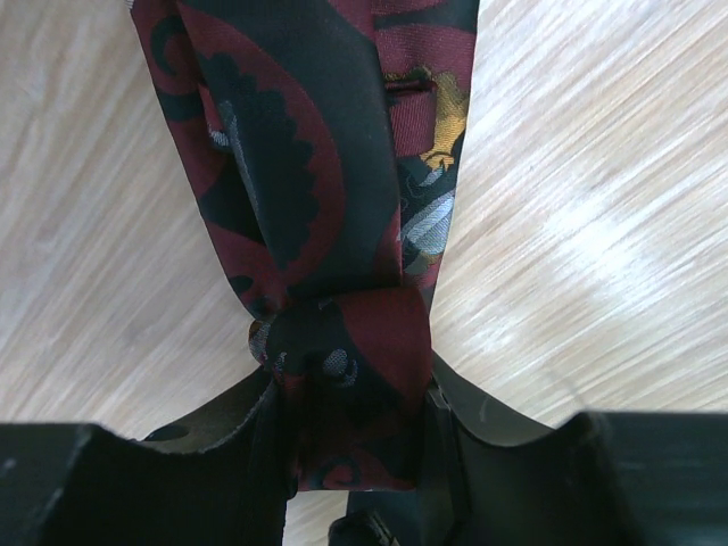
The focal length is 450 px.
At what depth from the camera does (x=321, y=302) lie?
0.106m

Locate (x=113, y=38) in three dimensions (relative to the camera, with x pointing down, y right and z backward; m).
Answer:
(-0.046, -0.049, -0.086)

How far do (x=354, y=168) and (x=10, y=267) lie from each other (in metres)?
0.099

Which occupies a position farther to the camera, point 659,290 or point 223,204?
point 659,290

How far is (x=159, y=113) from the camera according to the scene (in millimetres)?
96

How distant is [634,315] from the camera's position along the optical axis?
0.163 metres

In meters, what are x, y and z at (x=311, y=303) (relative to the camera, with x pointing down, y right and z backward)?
(0.007, -0.013, -0.107)

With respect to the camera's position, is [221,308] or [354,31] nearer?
[354,31]

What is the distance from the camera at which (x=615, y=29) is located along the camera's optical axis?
3.77 inches

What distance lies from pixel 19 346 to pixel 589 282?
18.4cm

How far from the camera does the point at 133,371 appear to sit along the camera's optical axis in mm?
152

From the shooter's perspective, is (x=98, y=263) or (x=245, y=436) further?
(x=98, y=263)

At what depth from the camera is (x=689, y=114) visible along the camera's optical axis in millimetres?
111

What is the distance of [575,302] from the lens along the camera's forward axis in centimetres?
15.4

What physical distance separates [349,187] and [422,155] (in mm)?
18

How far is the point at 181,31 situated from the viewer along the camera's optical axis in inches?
3.16

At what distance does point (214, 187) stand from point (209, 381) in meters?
0.088
